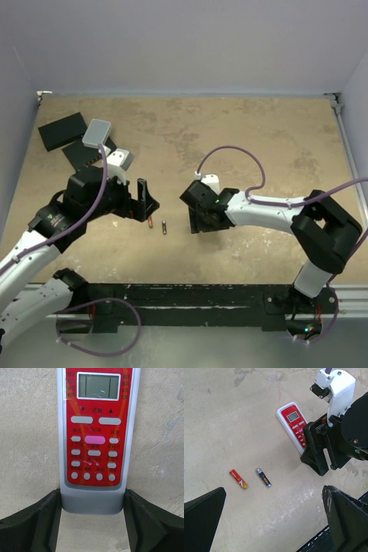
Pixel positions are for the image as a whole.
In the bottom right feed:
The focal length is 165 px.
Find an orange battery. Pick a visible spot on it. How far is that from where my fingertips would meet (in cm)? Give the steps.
Where the fingertips would meet: pixel (275, 488), depth ≈ 14.8 cm
Orange battery: pixel (238, 479), depth ≈ 30.8 cm
Ahead = object depth - fingertip depth = 30.8 - 14.8 = 16.0 cm
Right of the fingertips ≈ -7.8 cm
Down from the fingertips ≈ 0.9 cm
Distance = √(ahead² + right² + down²) = √(16.0² + (-7.8)² + 0.9²) = 17.8 cm
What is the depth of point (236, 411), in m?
0.335
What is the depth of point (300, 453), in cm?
37.3
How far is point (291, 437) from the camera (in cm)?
36.8
